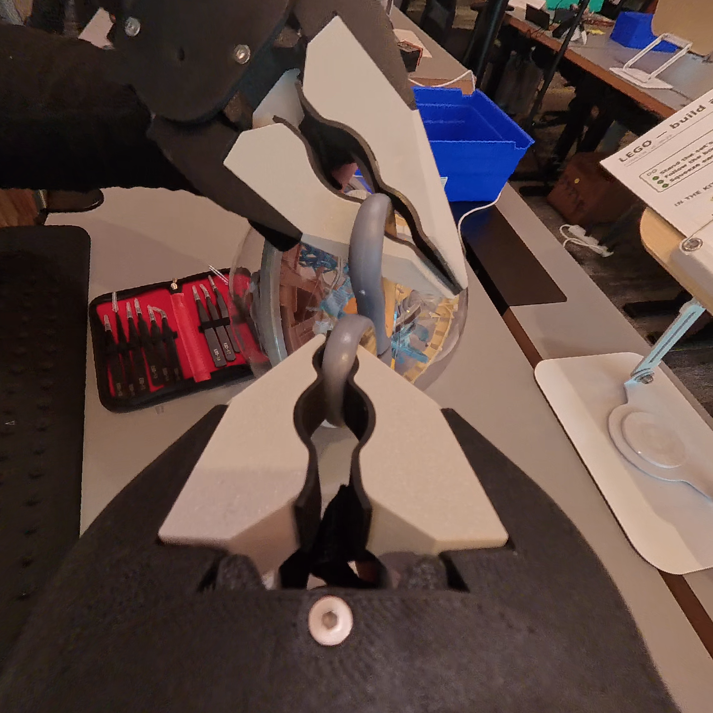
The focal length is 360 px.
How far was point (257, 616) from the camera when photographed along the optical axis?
0.156 ft

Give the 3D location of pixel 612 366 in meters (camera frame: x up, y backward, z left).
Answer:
(-0.015, -0.459, -0.304)

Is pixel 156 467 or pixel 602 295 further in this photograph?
pixel 602 295

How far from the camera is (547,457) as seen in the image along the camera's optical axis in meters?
0.372

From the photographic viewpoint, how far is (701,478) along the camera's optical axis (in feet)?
1.231

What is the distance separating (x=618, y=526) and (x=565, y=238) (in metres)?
2.143

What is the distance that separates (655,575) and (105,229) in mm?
715

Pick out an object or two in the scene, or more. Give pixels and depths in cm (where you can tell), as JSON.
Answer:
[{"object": "clear sphere", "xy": [305, 292]}, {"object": "bench", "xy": [163, 222], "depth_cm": 51.4}]

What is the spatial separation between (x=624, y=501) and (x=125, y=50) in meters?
0.469

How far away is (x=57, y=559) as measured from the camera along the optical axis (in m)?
0.241

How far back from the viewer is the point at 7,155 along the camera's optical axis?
25.8 centimetres

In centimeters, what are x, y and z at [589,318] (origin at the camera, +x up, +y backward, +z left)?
(4.8, -51.4, -30.9)

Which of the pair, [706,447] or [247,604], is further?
[706,447]

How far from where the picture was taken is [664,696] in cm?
4.7

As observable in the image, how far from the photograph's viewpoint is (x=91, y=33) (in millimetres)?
682

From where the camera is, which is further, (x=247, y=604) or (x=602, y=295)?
(x=602, y=295)

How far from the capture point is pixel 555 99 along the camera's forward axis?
10.413 feet

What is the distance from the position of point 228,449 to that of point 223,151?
0.386ft
